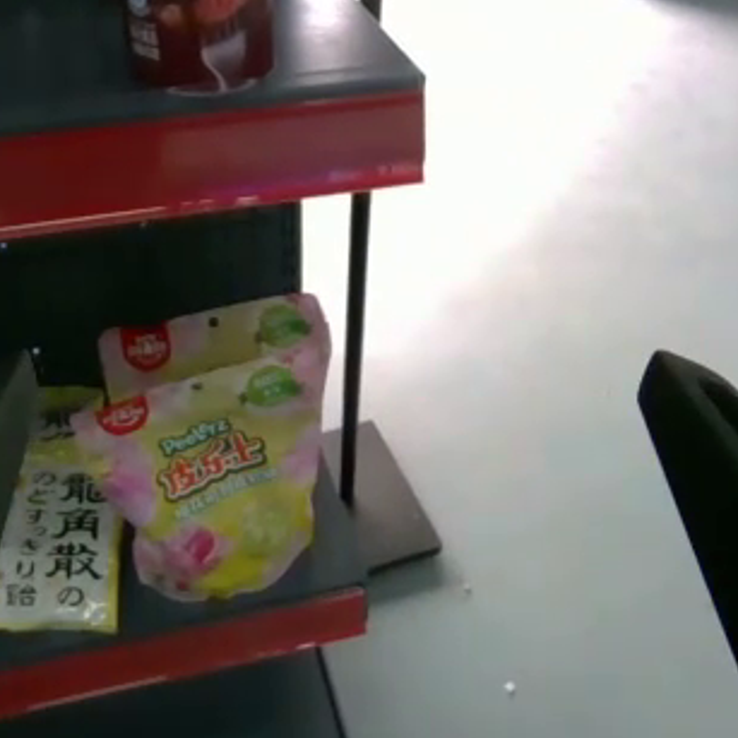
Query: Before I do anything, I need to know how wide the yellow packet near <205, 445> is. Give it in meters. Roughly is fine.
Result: About 0.16 m.
